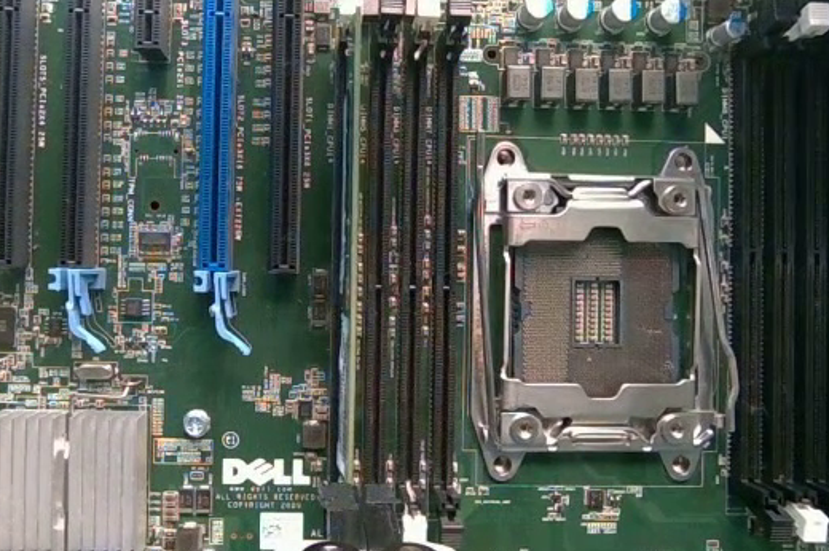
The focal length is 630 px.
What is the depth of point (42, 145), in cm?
19.3
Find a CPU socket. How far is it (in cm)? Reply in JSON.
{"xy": [595, 311], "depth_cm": 19.4}
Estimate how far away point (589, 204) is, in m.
0.19
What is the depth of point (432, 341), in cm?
19.3
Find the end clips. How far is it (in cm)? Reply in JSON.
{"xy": [356, 7], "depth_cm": 17.6}
